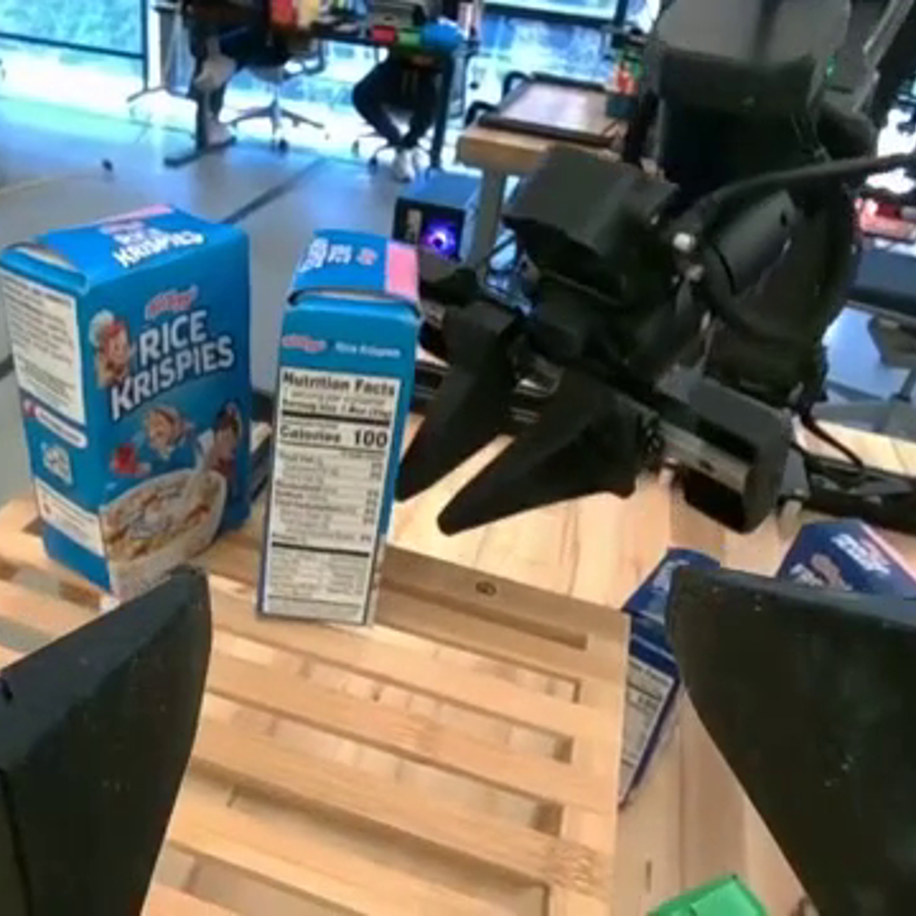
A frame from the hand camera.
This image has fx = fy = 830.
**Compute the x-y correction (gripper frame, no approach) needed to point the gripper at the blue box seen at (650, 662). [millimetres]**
right: 131 millimetres / down: 173 millimetres

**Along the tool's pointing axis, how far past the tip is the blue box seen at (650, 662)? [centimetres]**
about 25.1 centimetres

